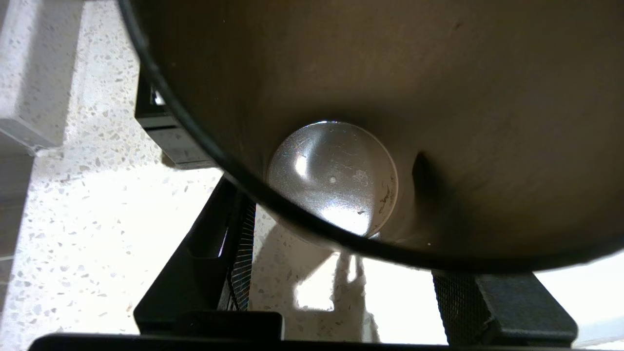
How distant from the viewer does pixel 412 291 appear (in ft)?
0.638

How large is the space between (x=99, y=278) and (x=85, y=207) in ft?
0.161

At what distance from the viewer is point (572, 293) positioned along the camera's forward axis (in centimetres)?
19.8

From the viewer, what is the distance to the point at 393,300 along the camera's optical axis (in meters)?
0.192

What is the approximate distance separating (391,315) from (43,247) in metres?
0.220

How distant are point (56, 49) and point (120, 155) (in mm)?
97

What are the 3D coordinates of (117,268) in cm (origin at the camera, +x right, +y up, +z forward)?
(-12.1, -5.5, 19.2)

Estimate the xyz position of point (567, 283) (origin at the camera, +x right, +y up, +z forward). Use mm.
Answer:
(166, -68, 200)

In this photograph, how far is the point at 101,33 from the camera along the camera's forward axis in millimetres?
262

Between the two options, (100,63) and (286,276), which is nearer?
(286,276)

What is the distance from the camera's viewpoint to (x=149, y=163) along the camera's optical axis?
22.0 cm

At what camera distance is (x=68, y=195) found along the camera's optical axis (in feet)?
0.683

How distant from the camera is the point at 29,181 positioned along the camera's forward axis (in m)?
0.215

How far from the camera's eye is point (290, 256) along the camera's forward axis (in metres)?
0.200

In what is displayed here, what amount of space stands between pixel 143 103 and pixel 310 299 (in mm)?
144

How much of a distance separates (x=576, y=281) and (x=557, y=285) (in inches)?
0.60

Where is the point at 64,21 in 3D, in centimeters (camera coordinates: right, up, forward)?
(-19.7, 12.6, 24.6)

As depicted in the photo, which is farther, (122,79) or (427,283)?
(122,79)

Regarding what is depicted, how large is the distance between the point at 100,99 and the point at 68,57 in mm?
45

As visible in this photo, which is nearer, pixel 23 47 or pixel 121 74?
pixel 23 47

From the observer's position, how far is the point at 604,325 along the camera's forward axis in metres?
0.191
